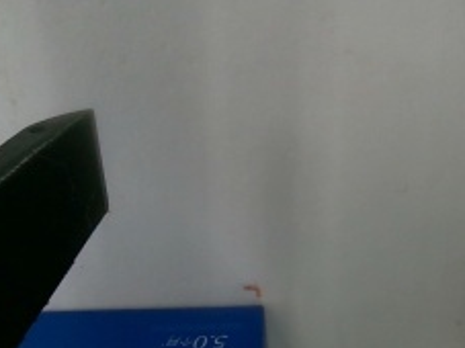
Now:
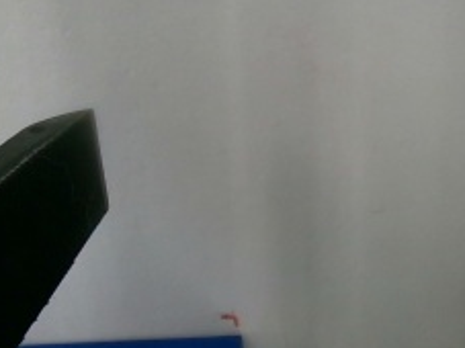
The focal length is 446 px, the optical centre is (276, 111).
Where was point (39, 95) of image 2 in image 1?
[75, 67]
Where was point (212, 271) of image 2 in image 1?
[238, 243]
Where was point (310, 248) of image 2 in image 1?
[334, 224]
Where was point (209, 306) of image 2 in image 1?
[234, 276]
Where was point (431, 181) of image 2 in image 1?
[453, 162]
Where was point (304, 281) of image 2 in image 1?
[326, 255]
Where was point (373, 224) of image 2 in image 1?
[396, 202]
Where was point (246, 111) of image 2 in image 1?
[280, 90]
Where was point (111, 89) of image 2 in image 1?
[147, 63]
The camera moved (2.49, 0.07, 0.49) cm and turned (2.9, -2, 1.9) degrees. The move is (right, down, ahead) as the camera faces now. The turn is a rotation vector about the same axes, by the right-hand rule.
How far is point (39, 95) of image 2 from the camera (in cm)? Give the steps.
In image 1: (75, 67)
Lens distortion: small
Corrected for the turn = (75, 67) rotated by (-2.9, 2, -1.9) degrees = (93, 96)
Shift in x = 93 - 39 = 54 px
Pixels from centre = 93 - 276 = -183 px
Depth = (focal length * move right - pixels from centre * move ahead) / shift = (446 * 2.49 - (-183) * 0.49) / 54 = (1110.54 - (-89.67)) / 54 = 1200.21 / 54 = 22.2 cm
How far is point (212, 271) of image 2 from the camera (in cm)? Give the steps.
In image 1: (238, 243)
Lens distortion: small
Corrected for the turn = (238, 243) rotated by (-2.9, 2, -1.9) degrees = (258, 269)
Shift in x = 258 - 212 = 46 px
Pixels from centre = 258 - 276 = -18 px
Depth = (focal length * move right - pixels from centre * move ahead) / shift = (446 * 2.49 - (-18) * 0.49) / 46 = (1110.54 - (-8.82)) / 46 = 1119.36 / 46 = 24.3 cm
